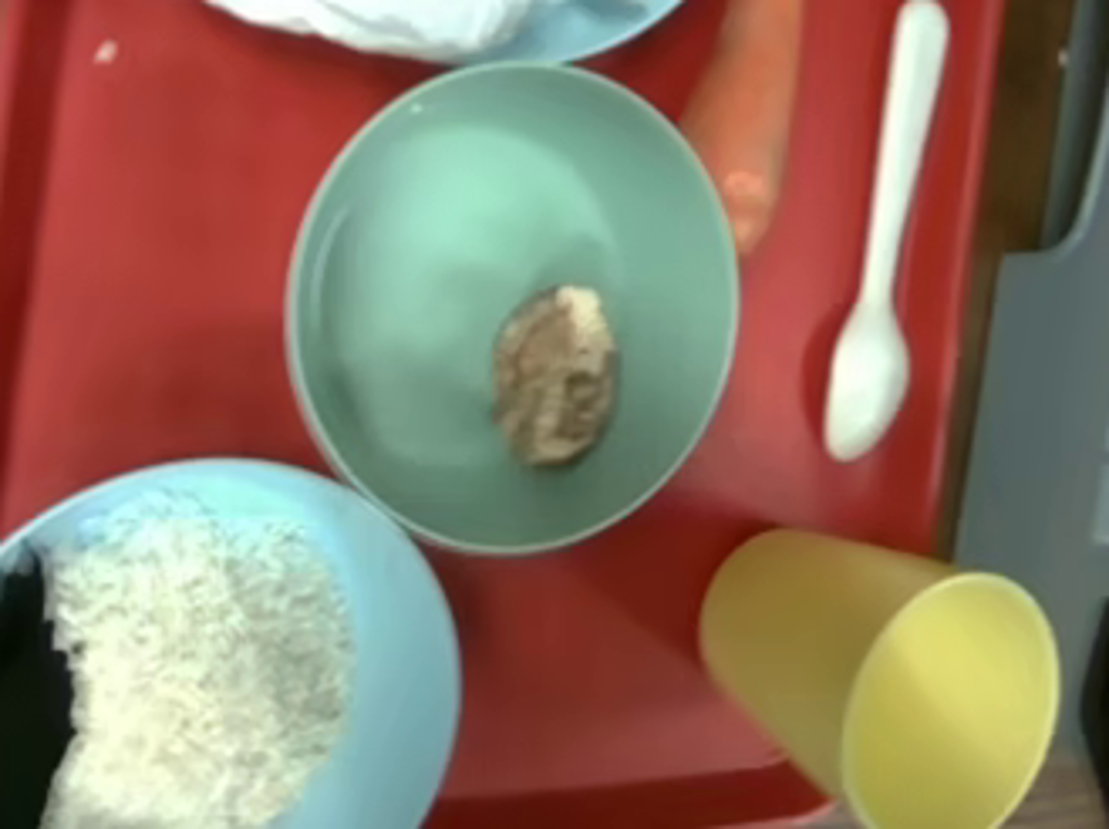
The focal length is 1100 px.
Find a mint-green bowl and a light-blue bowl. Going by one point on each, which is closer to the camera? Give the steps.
Mint-green bowl: pixel (517, 183), depth ≈ 30.9 cm
Light-blue bowl: pixel (352, 820), depth ≈ 26.5 cm
Compare the depths: 26.5 < 30.9
Closer: light-blue bowl
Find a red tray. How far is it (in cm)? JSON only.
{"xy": [173, 116], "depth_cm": 27.3}
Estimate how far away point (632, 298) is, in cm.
31.1
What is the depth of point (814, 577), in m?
0.313
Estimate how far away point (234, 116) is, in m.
0.279
